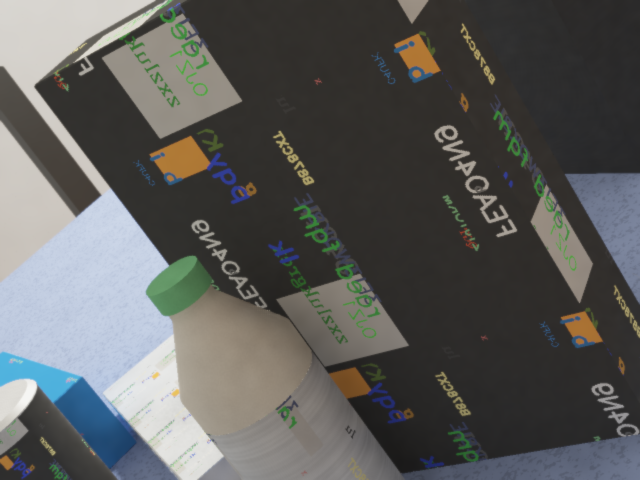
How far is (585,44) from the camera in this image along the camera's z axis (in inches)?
28.88

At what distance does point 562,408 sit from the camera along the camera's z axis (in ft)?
1.839

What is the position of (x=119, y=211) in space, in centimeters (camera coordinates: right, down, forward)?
(-26.5, -3.8, 149.3)

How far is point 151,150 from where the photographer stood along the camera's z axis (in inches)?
22.14

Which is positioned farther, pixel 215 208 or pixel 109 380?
pixel 109 380

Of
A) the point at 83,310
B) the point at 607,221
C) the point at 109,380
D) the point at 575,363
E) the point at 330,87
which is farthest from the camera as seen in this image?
the point at 83,310

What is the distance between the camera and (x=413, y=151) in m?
0.502

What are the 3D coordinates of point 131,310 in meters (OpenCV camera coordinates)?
(-0.189, 0.071, 1.136)

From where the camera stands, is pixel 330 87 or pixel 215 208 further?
pixel 215 208

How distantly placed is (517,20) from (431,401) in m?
0.292

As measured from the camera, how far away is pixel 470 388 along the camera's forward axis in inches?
22.70

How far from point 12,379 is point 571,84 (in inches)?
19.95

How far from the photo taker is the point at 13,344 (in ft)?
4.165

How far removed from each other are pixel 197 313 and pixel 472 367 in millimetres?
141

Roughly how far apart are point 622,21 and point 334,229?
31.2cm

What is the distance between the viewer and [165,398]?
850 mm

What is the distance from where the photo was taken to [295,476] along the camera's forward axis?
55.3cm

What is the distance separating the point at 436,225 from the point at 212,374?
0.418 feet

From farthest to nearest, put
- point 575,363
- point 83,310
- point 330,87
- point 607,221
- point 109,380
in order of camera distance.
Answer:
point 83,310
point 109,380
point 607,221
point 575,363
point 330,87

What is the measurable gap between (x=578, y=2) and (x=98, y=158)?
33.6 cm

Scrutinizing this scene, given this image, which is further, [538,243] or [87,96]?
[87,96]

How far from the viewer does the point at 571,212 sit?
0.536 m

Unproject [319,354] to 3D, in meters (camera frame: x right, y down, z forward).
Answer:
(0.000, 0.061, 0.604)
